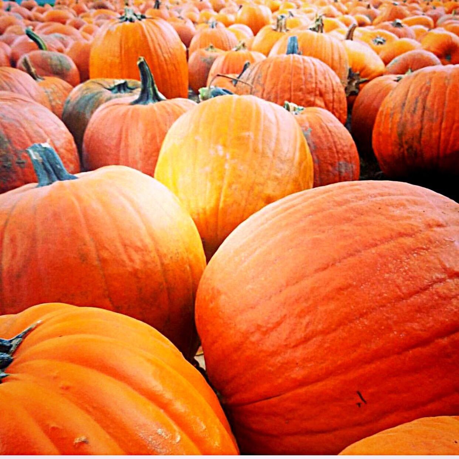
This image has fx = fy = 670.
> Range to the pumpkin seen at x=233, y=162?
115.3 centimetres
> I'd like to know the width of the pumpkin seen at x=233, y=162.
25.0 centimetres
